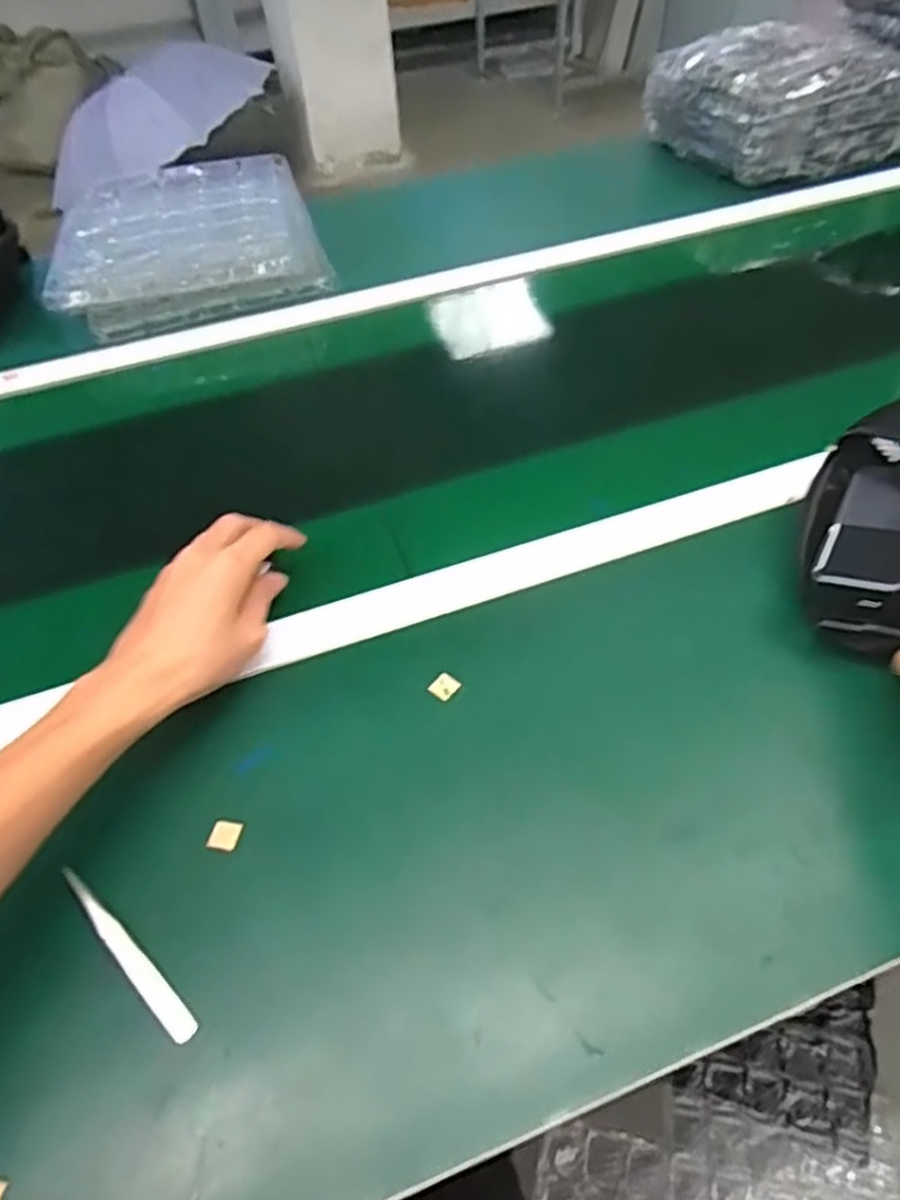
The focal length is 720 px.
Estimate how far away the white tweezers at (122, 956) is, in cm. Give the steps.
Opposite edges: (62, 868), (191, 1039)
Actual size across the line of sight: about 11.5 cm
Apparent size = sqrt((191 - 62)^2 + (1039 - 868)^2) = 214 px
Distance = focal length * actual size / apparent size = 720 * 11.5 / 214 = 38.7 cm
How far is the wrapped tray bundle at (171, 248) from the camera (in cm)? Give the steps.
Opposite edges: (42, 289), (315, 227)
Actual size across the line of sight: about 33.9 cm
Apparent size = sqrt((315 - 42)^2 + (289 - 227)^2) = 280 px
Distance = focal length * actual size / apparent size = 720 * 33.9 / 280 = 87.2 cm
